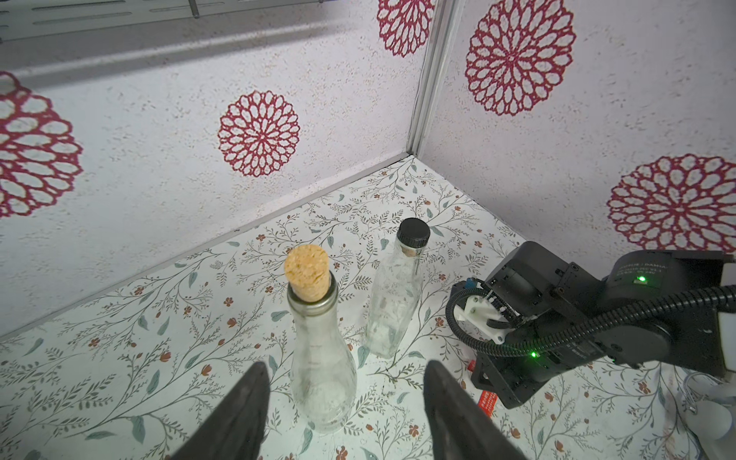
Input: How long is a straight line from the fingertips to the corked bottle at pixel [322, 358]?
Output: Estimated at 9.8 cm.
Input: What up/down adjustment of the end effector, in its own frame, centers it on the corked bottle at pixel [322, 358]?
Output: You'd move 7.4 cm down.
